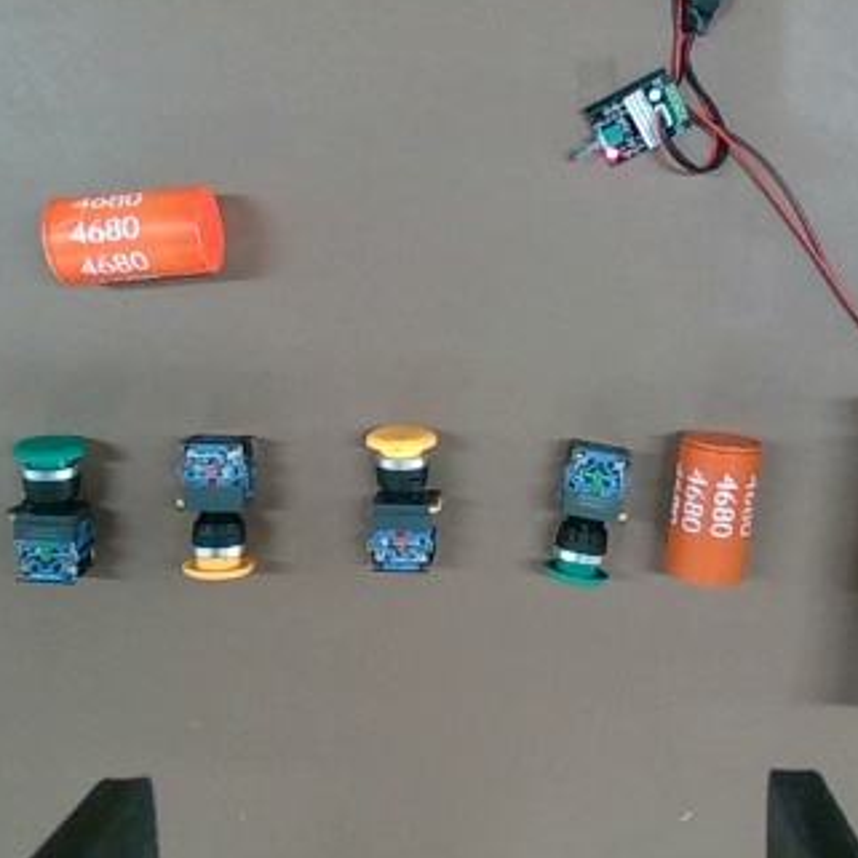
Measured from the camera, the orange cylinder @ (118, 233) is 52.7 cm away.
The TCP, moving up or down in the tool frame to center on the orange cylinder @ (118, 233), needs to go 11.7 cm up.
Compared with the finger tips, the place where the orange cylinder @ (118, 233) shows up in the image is higher.
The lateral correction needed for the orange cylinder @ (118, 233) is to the left.
